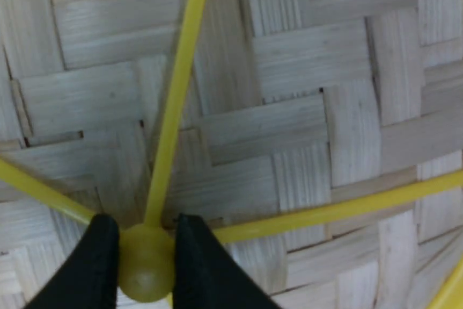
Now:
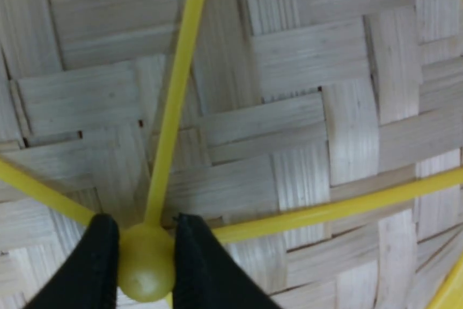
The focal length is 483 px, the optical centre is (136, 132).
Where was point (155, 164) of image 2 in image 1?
moved
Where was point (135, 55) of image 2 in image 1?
moved
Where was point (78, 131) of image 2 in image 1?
moved
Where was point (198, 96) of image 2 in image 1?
moved
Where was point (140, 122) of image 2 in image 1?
moved
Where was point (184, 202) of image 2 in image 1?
moved
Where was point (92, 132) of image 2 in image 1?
moved
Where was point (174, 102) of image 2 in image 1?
moved
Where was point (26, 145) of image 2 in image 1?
moved
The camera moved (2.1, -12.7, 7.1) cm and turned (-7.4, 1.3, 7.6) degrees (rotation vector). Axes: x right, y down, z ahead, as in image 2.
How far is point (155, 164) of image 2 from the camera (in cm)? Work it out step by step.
Match in image 1: it moved, so can't triangulate
Estimated depth ≈ 11.7 cm
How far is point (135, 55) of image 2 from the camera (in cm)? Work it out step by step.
Match in image 1: it moved, so can't triangulate
Estimated depth ≈ 11.5 cm
